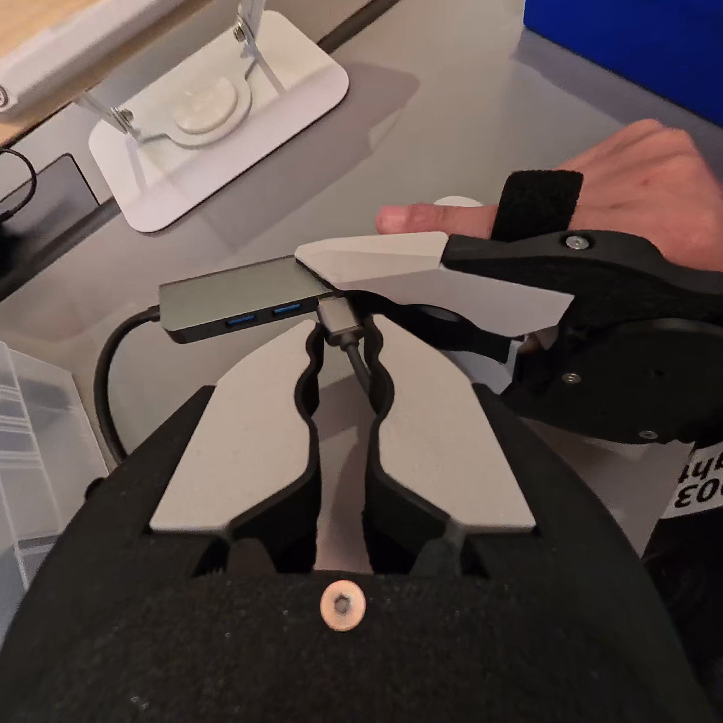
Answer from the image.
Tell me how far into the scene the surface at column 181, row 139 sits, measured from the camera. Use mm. 311
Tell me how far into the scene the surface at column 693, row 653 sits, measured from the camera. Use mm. 82
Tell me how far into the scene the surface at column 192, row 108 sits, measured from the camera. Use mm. 315
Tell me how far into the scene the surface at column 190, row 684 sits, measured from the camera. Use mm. 43
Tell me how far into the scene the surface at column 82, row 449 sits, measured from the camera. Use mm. 237
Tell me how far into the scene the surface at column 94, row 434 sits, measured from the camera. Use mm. 257
